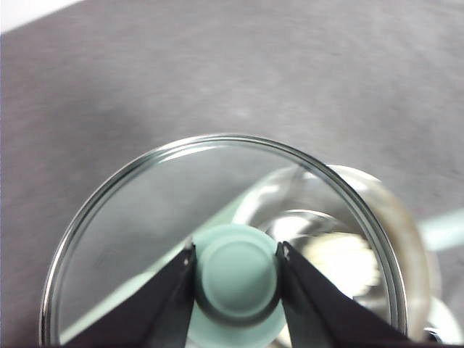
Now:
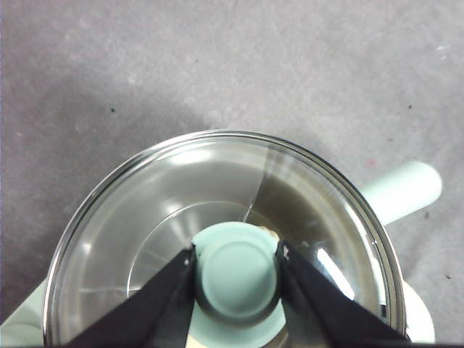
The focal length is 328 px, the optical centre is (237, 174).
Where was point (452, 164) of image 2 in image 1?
out of view
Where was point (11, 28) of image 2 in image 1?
[157, 60]
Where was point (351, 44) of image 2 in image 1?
[412, 115]
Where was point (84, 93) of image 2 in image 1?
[205, 118]
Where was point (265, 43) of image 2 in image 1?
[344, 102]
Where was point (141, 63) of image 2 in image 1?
[248, 102]
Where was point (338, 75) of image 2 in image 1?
[400, 137]
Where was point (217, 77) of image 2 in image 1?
[304, 123]
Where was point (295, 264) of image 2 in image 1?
on the gripper
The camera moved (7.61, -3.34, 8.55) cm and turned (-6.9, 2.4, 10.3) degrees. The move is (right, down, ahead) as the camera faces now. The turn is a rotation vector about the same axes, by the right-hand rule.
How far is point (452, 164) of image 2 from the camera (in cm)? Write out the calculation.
Match in image 1: out of view, so can't triangulate
Depth by eye ≈ 36.6 cm
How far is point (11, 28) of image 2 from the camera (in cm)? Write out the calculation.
Match in image 1: (157, 60)
Lens distortion: small
With the camera's turn undone = (157, 60) rotated by (6.9, -2.4, -10.3) degrees = (114, 31)
Parallax in x = 114 - 11 = 103 px
Pixels from centre = 114 - 237 = -123 px
Depth = (focal length · move right - pixels from centre · move ahead) / parallax = (328 · 7.61 - (-123) · 8.55) / 103 = (2496.08 - (-1051.65)) / 103 = 3547.73 / 103 = 34.4 cm
